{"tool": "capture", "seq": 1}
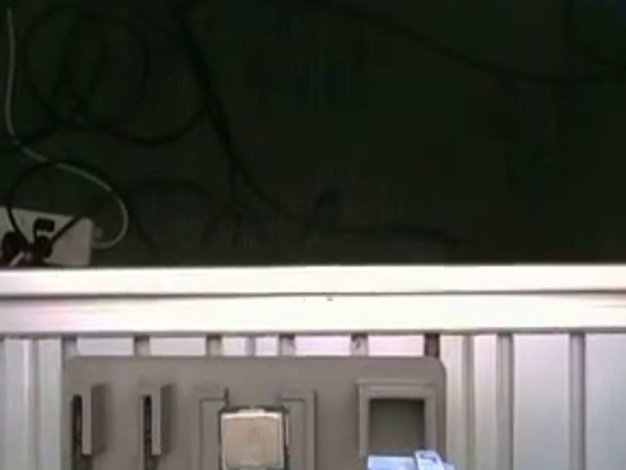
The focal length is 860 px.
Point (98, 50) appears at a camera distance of 1.34 m.
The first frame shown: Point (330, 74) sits 1.32 m from the camera.
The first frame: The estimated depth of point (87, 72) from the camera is 1.34 m.
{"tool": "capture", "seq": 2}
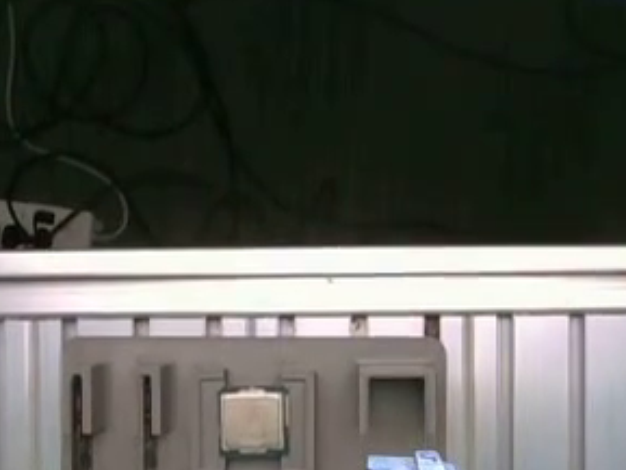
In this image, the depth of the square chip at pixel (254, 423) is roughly 0.44 m.
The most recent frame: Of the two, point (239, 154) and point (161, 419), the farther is point (239, 154).
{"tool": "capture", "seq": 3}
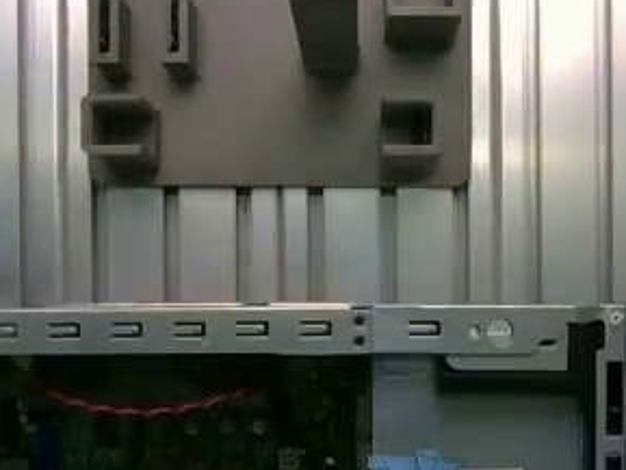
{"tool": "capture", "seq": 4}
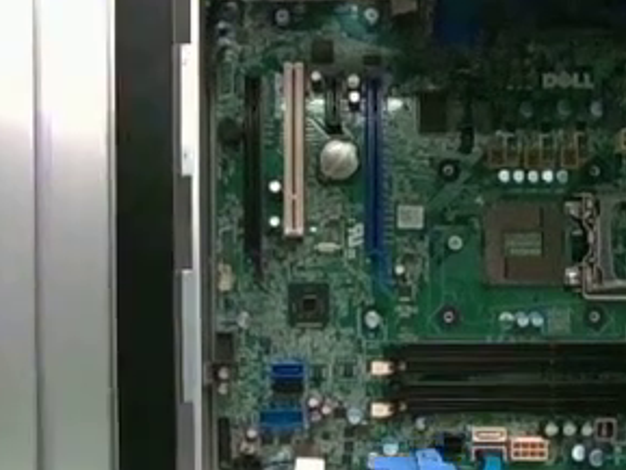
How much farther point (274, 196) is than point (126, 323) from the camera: 0.16 m.
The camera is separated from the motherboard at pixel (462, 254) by 0.44 m.
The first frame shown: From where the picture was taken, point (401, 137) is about 1.31 m away.
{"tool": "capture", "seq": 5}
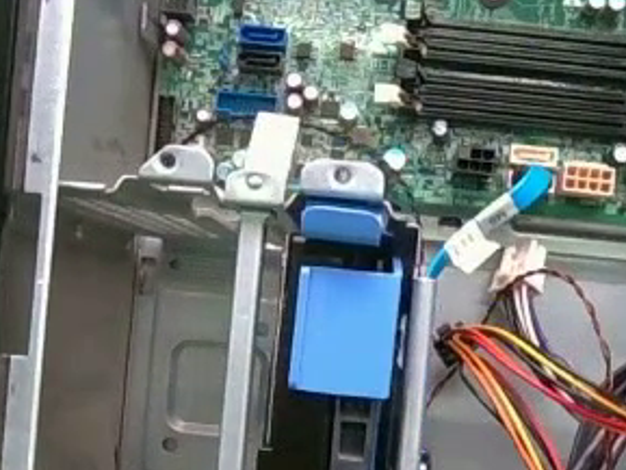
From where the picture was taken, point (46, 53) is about 0.18 m away.
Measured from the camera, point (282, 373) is 0.18 m away.
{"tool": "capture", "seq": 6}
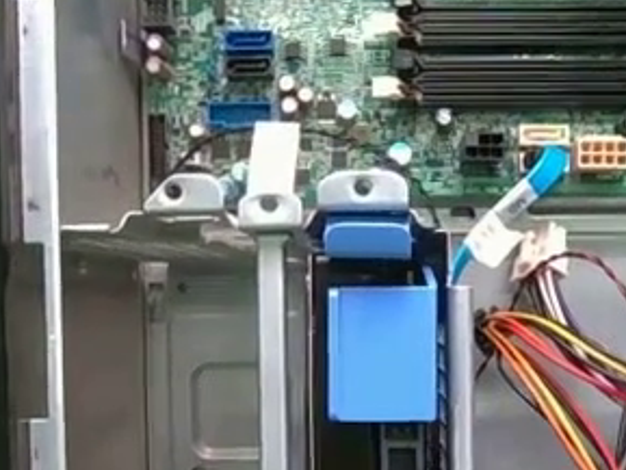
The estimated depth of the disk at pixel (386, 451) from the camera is 0.17 m.
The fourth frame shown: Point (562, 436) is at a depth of 0.42 m.
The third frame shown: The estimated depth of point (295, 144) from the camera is 0.47 m.
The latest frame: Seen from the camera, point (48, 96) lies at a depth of 0.16 m.
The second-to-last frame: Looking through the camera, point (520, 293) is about 0.31 m away.
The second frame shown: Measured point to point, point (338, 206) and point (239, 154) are 0.17 m apart.
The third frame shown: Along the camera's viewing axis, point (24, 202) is 0.49 m out.
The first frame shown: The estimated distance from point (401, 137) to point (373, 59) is 0.12 m.
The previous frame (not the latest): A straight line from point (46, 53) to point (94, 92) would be 0.10 m long.
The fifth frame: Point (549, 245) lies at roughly 0.33 m from the camera.
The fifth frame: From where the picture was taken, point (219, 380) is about 0.34 m away.
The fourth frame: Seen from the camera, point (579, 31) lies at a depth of 0.45 m.
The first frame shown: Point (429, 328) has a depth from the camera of 0.46 m.
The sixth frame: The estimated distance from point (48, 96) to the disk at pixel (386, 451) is 0.09 m.
